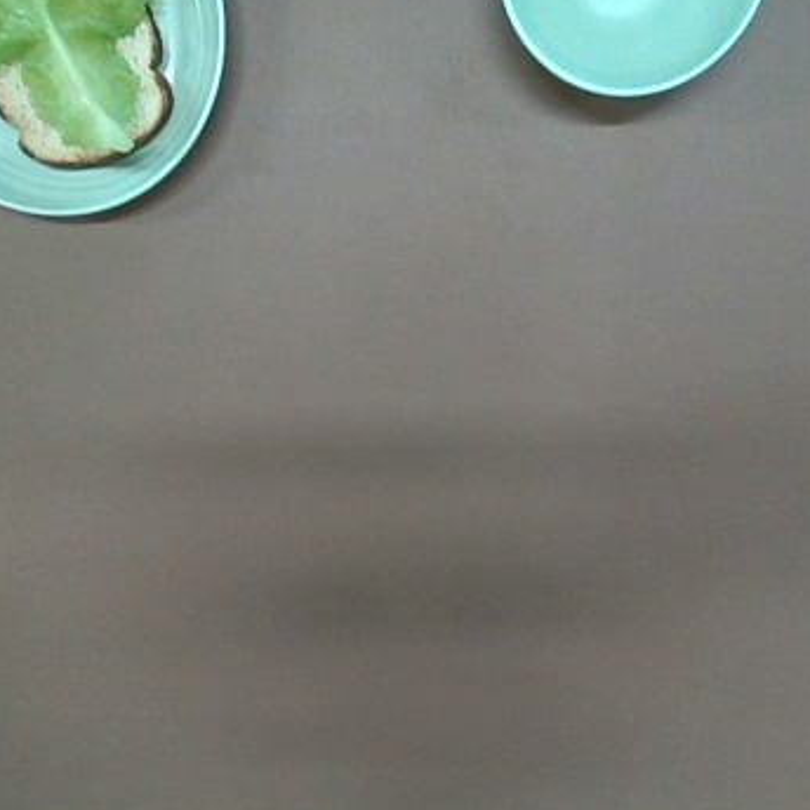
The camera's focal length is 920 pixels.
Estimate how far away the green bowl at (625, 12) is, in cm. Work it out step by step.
Physical size ≈ 12.3 cm
Edges: (507, 14), (754, 14)
Apparent size = 754 - 507 = 247 px
Depth = focal length · physical size / apparent size = 920 · 12.3 / 247 = 45.8 cm
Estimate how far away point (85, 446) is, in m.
0.579
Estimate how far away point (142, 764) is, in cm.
64.2
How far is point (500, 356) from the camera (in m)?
0.553
